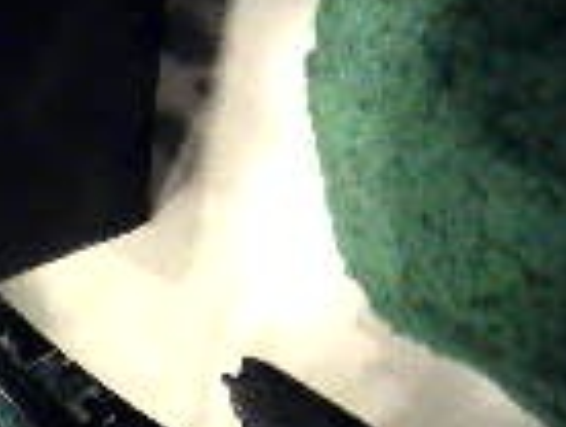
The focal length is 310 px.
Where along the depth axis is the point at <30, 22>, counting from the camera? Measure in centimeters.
7.0 cm
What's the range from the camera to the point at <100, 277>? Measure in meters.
0.196 m
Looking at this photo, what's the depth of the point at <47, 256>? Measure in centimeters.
10.3 cm
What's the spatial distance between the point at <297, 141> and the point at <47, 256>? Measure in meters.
0.116 m
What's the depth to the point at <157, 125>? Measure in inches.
6.0 in
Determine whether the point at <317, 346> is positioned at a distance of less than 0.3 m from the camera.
yes
